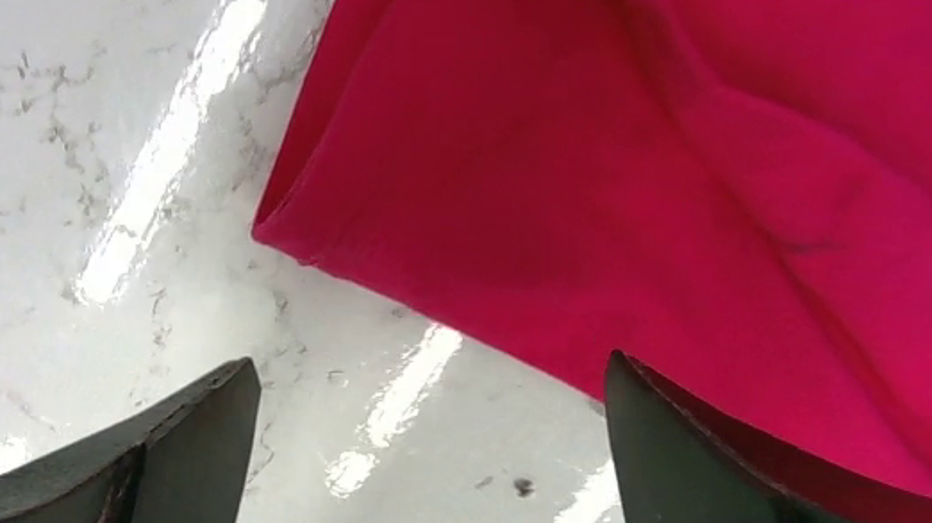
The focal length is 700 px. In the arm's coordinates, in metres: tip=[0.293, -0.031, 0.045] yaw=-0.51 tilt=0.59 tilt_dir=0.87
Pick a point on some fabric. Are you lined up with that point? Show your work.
Fabric: at (649, 109)
Going straight down, the gripper lands at: (411, 321)
Offset right in the image ≈ 0.058 m
Offset up in the image ≈ 0.053 m
Image right, in the arm's axes = (cos(yaw), sin(yaw)) = (cos(-0.51), sin(-0.51)) = (0.873, -0.488)
Image up, in the arm's axes = (-sin(yaw), cos(yaw)) = (0.488, 0.873)
Move = offset right × image right + offset up × image up = 0.058 × (0.873, -0.488) + 0.053 × (0.488, 0.873) = (0.076, 0.018) m
Goal = tip + move = (0.293, -0.031) + (0.076, 0.018) = (0.369, -0.013) m
Distance to move = √(0.076² + 0.018²) = 0.078 m
Lined up (within 0.02 m)? 0.078 ≥ 0.02, so no
